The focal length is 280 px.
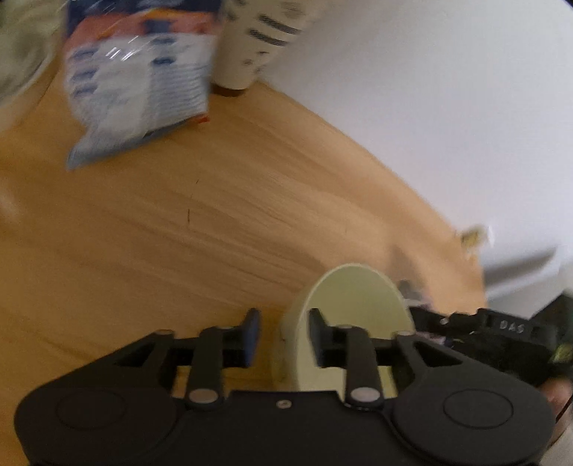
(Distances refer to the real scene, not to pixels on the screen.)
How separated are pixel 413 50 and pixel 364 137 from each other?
16.4cm

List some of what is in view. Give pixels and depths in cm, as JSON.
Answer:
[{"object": "wooden table", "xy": [173, 235], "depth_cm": 19.1}, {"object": "white wall", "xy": [451, 103], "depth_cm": 31.2}, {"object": "white patterned cup", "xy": [254, 38], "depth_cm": 21.1}, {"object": "pale cream bowl", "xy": [359, 300], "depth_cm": 19.0}]

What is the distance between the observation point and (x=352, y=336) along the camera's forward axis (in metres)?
0.093

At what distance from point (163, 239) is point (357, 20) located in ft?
1.017

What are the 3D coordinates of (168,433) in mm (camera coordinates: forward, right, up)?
(40, -23, -39)

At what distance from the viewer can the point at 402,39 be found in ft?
0.827

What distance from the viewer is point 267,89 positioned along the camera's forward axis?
330 mm

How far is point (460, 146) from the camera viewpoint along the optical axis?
0.371 m

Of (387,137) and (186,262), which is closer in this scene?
(186,262)

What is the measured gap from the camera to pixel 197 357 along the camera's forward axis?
0.074 m

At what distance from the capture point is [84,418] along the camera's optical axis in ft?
0.123

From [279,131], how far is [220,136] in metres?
0.082

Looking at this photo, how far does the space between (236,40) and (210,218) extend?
0.173 m

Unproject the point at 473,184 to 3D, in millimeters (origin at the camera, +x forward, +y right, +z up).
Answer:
(436, 355, 96)

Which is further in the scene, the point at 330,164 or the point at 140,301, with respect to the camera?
the point at 330,164

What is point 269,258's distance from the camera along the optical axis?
0.234m

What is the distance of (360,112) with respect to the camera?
0.364 m

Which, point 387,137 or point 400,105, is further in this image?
point 387,137
